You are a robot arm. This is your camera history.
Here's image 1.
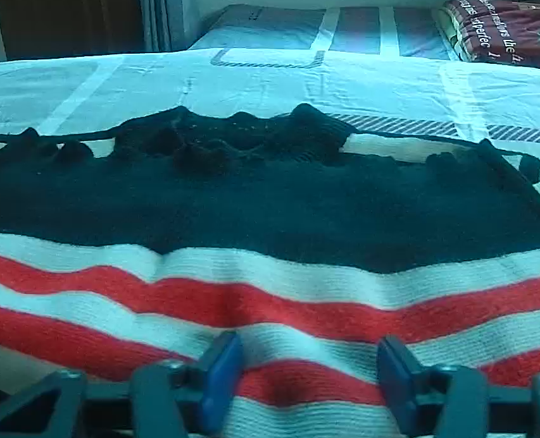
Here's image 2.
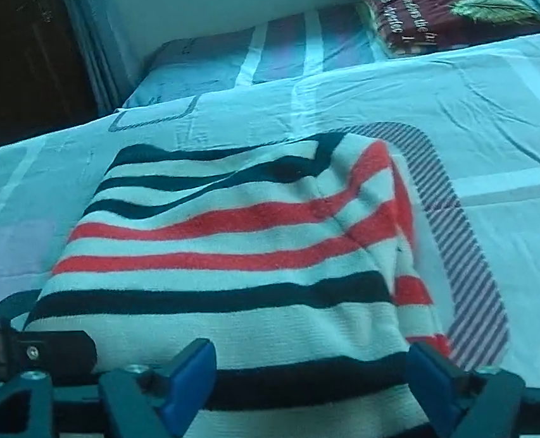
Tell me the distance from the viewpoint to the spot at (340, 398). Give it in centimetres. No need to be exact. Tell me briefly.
17 cm or so.
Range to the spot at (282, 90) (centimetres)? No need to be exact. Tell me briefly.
Maybe 49 cm.
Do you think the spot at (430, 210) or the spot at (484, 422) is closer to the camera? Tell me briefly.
The spot at (484, 422) is the nearer one.
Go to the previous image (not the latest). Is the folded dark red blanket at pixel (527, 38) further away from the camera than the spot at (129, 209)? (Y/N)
Y
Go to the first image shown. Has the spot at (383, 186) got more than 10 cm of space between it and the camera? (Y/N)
Y
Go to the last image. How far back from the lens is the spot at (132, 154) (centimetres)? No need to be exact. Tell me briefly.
It's about 37 cm away.
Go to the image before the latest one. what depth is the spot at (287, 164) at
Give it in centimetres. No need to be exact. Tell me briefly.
26 cm.
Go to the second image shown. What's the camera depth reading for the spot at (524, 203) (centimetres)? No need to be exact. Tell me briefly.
Close to 27 cm.
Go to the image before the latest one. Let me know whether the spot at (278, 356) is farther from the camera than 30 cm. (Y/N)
N
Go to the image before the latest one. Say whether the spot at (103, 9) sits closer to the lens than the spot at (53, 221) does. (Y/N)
N
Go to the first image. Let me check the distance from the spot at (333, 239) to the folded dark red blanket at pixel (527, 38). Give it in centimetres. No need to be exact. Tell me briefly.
About 116 cm.
